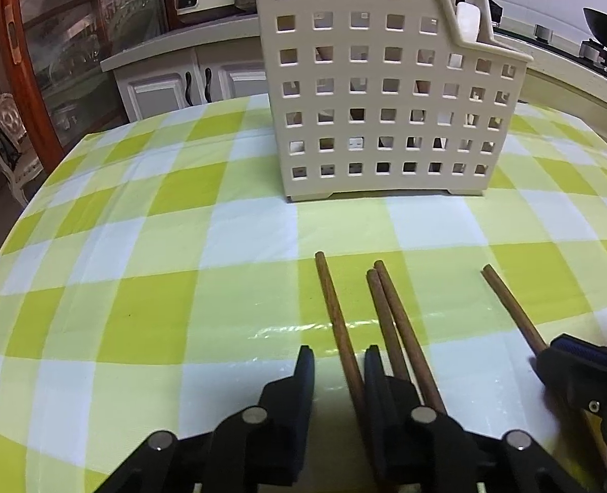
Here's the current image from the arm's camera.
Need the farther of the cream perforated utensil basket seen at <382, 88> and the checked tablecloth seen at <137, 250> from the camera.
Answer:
From the camera's viewpoint, the farther of the cream perforated utensil basket seen at <382, 88> and the checked tablecloth seen at <137, 250> is the checked tablecloth.
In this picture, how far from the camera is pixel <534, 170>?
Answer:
The distance from the camera to pixel <534, 170> is 0.222 m.
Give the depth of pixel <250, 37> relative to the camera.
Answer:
Relative to the camera, pixel <250, 37> sits at a depth of 0.523 m.
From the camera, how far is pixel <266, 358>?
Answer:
As far as I can tell, pixel <266, 358> is 0.132 m from the camera.
